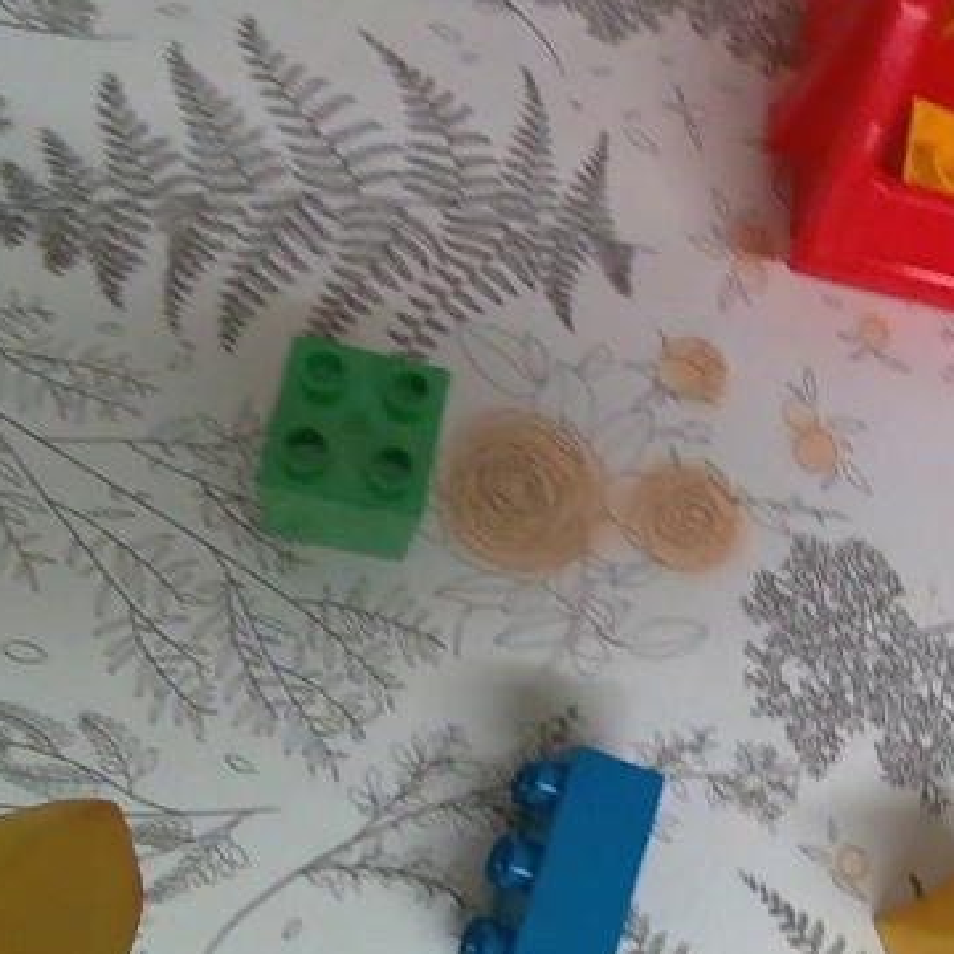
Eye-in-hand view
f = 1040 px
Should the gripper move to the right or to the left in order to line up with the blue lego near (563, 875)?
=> left
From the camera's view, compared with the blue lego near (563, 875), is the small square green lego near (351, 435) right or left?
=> left
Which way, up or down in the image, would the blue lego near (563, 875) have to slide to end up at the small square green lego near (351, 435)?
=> up
